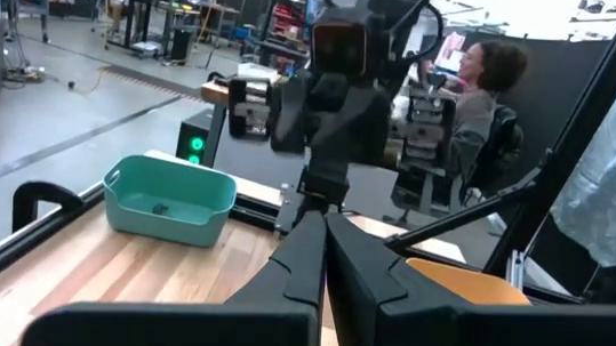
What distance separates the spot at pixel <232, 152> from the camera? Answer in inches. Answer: 67.5 in
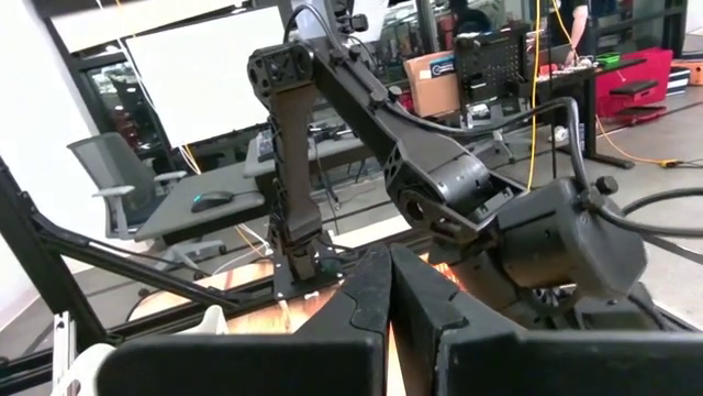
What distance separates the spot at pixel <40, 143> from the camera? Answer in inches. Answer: 103.5 in
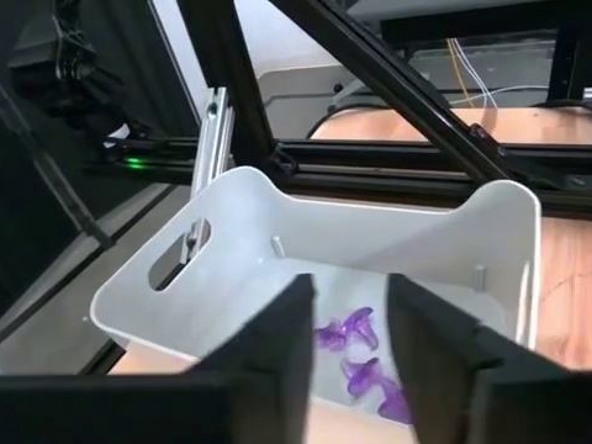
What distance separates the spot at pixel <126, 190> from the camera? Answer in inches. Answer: 85.2 in
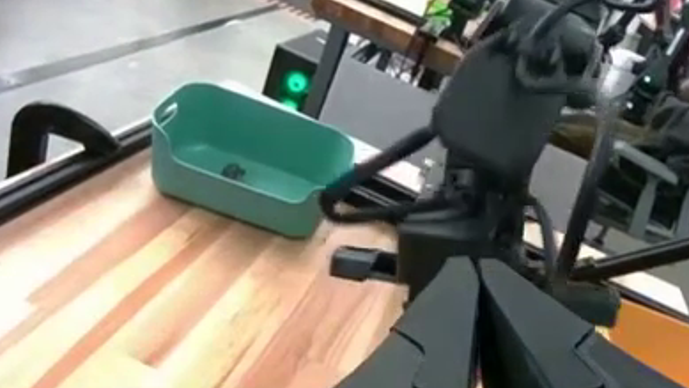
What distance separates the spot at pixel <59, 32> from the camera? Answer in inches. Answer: 117.4 in
